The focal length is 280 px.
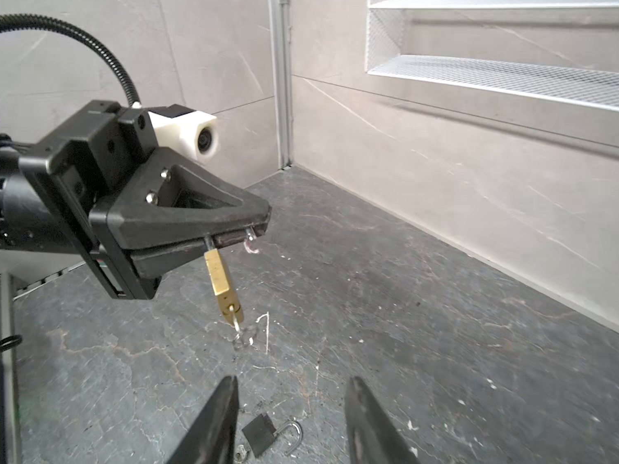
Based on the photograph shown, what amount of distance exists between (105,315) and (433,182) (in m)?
0.665

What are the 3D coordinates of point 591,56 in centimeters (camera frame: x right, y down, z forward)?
(35.6, -20.9, 37.5)

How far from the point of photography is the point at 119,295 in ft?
0.561

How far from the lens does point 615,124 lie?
1.273ft

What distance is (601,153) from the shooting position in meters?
0.406

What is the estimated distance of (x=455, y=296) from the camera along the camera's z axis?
0.486 metres

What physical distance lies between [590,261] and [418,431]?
378mm

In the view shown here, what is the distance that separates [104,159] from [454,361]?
457 mm

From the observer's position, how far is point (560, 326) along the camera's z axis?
448mm

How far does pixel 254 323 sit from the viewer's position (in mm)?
442

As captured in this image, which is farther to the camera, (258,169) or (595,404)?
(258,169)

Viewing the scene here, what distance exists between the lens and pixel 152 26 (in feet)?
1.733

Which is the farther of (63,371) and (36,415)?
(63,371)

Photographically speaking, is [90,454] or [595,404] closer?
[90,454]

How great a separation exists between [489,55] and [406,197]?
0.283 meters

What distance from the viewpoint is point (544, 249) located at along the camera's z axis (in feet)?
1.634

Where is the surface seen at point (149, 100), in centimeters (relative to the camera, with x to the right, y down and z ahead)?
(-34.8, -26.7, 57.4)

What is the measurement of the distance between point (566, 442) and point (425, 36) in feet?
1.881

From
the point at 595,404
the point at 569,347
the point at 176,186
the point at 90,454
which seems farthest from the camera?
the point at 569,347

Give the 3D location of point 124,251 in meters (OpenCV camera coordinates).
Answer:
(-0.101, 0.010, 0.143)

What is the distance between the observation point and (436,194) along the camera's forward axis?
0.599 m

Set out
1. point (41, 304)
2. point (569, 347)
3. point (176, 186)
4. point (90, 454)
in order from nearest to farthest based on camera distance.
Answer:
point (176, 186), point (90, 454), point (569, 347), point (41, 304)

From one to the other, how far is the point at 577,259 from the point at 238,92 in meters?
0.767
